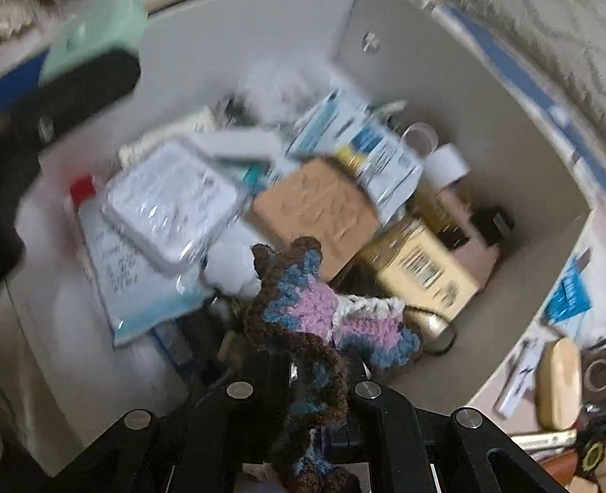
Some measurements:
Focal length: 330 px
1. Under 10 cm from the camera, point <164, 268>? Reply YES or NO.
NO
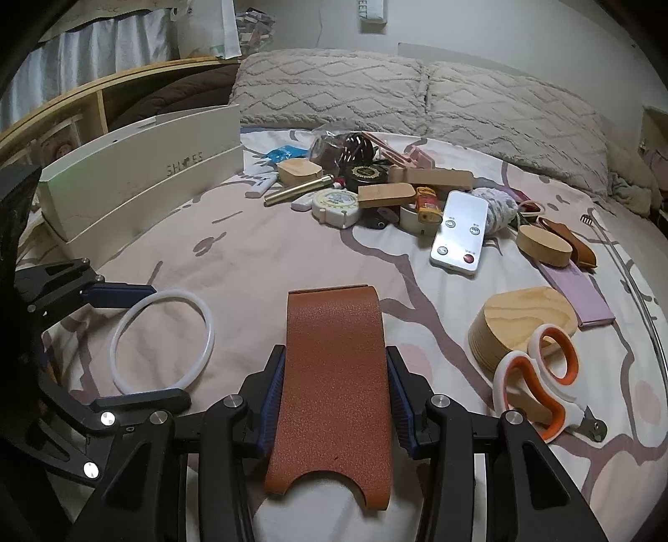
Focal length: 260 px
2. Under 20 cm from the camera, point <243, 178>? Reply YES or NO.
NO
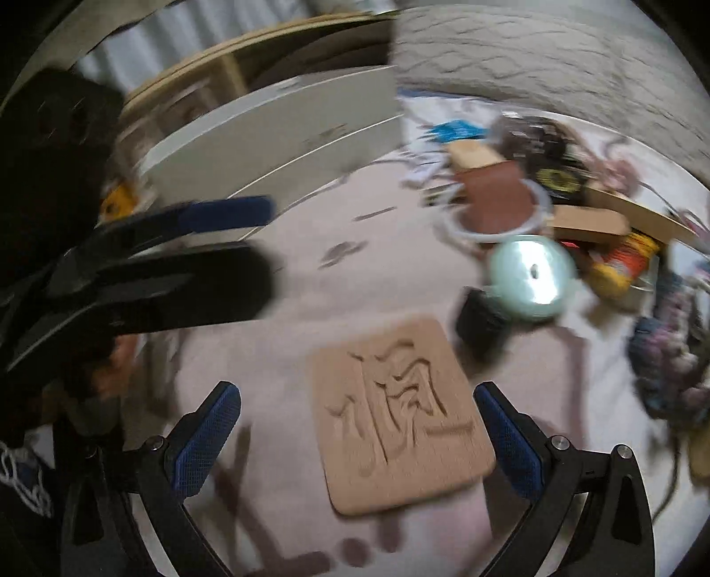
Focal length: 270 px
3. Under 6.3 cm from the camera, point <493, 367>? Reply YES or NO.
NO
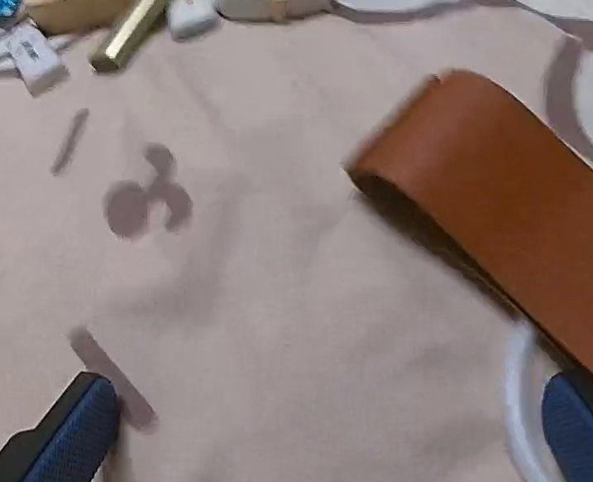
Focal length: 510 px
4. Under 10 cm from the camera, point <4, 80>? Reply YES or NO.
NO
